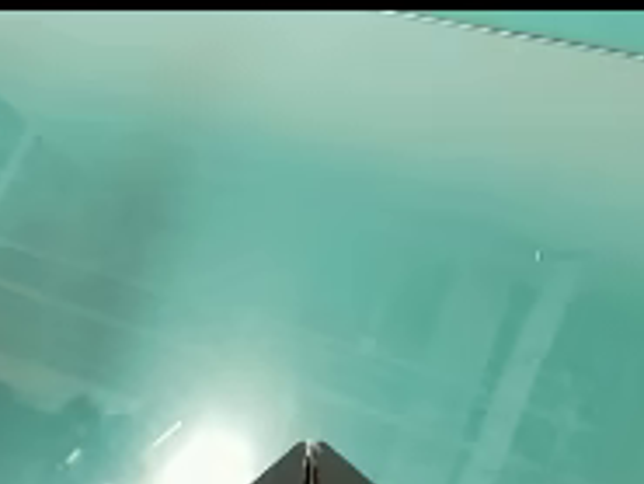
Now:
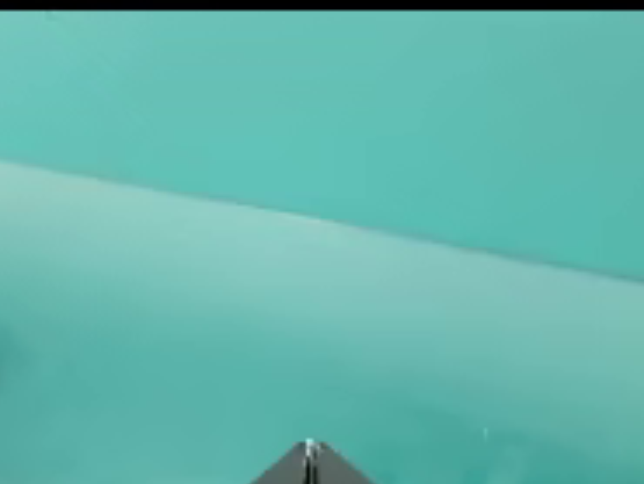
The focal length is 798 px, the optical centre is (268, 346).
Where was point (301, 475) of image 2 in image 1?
on the gripper
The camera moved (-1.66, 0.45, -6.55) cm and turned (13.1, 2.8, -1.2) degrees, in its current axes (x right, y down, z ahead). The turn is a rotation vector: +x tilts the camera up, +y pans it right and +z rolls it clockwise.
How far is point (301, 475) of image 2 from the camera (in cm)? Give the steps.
In image 1: it moves with the camera, so can't triangulate
Depth by eye ≈ 14.8 cm
